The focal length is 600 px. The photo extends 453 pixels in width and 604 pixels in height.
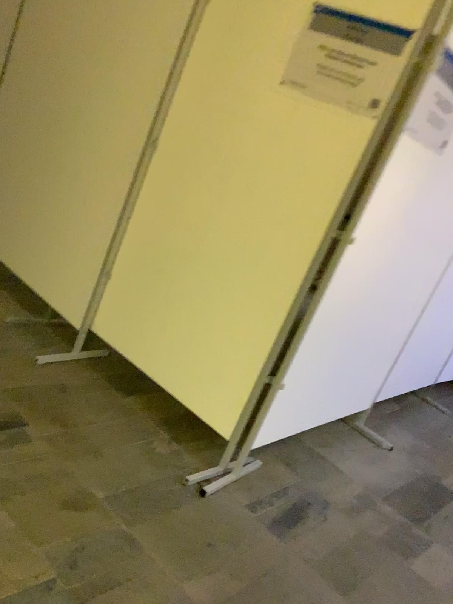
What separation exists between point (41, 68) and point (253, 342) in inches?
71.5

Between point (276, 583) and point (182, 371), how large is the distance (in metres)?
0.91

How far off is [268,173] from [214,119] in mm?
354

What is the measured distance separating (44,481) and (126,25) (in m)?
1.91

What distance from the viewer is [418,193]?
2.36 m

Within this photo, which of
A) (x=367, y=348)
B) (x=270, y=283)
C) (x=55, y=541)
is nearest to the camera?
(x=55, y=541)

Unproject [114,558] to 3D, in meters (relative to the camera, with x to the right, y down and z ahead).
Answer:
(-0.33, 0.75, 1.74)

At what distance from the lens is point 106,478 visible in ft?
6.77

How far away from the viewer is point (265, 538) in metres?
2.10

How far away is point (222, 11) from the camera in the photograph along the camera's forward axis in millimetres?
2366

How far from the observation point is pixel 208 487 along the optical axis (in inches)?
88.3

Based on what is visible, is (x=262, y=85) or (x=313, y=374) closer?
(x=262, y=85)

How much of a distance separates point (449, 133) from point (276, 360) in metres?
1.08

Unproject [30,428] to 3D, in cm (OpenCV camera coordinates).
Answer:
(-71, 45, 215)

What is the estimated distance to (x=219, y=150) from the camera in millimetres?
2387

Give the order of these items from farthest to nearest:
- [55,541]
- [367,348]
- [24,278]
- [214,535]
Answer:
[24,278] > [367,348] > [214,535] > [55,541]

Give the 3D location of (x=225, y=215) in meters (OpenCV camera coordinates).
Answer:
(0.00, -0.34, 2.37)

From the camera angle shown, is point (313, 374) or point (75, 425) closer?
point (75, 425)

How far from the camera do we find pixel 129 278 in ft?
8.75

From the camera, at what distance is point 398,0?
6.44 feet

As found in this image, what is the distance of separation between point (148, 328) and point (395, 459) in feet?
5.04

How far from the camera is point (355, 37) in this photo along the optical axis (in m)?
2.04

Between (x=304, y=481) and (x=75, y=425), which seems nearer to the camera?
(x=75, y=425)
